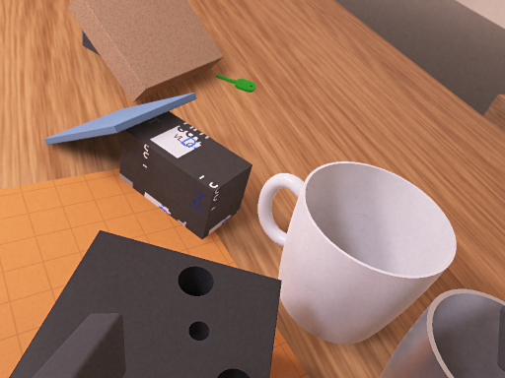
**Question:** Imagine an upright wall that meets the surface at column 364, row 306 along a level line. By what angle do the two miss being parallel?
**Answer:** 4°

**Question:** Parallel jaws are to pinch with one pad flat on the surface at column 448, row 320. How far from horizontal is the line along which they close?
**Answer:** 3°

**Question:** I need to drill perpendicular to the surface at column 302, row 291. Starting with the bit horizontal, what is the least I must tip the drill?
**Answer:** 7°

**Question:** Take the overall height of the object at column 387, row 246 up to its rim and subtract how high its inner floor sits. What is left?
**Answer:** 8.1 centimetres

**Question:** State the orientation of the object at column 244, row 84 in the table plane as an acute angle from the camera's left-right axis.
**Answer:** 15°

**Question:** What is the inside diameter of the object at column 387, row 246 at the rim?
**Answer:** 9.1 centimetres

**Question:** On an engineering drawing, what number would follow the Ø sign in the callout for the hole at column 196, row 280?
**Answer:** 1.8 centimetres

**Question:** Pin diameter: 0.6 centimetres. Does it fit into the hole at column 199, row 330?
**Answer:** Yes

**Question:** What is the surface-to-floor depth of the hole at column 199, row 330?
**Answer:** 0.9 centimetres

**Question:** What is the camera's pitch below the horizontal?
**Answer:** 40°

